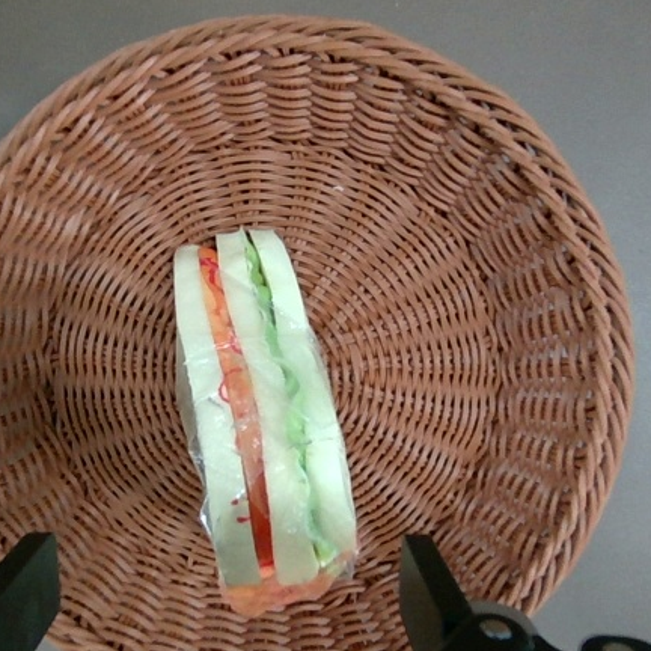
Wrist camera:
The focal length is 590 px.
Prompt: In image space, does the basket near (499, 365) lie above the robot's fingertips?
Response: Yep.

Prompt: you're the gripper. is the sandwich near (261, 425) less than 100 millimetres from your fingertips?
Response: Yep.

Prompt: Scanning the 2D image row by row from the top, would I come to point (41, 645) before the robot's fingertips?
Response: Nope.

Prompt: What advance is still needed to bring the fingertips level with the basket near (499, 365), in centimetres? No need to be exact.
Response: Approximately 12 centimetres.

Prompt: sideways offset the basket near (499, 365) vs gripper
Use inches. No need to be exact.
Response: Right by 5 inches.

